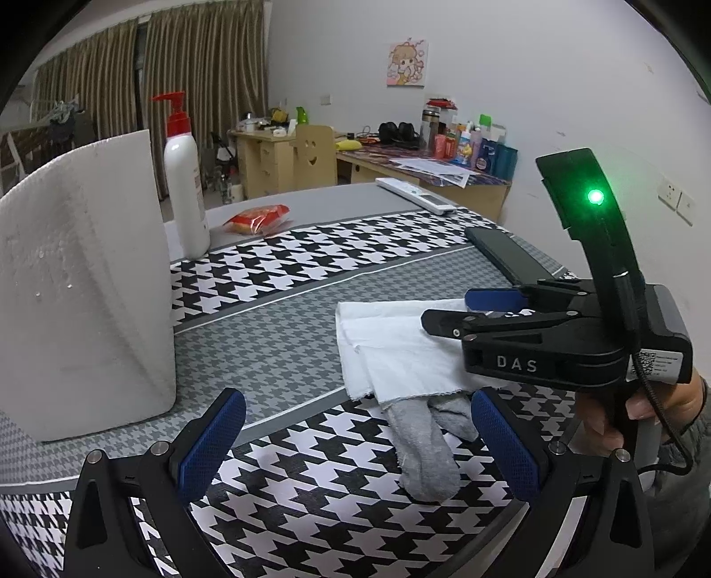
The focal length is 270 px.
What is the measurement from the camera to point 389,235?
1.140ft

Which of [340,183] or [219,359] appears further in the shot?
[340,183]

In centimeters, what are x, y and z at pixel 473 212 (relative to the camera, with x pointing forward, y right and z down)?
(47.0, 22.2, -18.6)

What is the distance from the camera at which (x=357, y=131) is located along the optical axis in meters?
1.595

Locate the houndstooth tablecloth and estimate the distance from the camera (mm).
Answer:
(311, 503), 115 mm

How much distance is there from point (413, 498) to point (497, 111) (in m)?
1.300

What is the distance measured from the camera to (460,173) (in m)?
0.785

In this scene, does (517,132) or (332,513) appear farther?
(517,132)

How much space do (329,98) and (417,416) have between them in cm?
232.1

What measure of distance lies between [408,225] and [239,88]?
367.1 centimetres

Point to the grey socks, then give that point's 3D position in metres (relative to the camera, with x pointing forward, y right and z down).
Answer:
[427,445], at (0.121, 0.034, 0.067)

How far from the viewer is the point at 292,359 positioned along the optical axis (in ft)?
0.614

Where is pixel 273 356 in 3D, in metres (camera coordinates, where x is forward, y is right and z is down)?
(0.188, -0.060, 0.034)

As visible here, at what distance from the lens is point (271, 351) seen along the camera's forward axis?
0.191m

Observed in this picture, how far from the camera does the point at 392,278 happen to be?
273mm

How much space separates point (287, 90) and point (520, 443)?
3267 millimetres

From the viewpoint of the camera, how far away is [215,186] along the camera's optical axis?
2697 millimetres

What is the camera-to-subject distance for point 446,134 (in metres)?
0.988

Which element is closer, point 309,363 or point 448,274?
point 309,363

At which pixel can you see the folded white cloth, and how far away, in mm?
(391,347), 182 mm
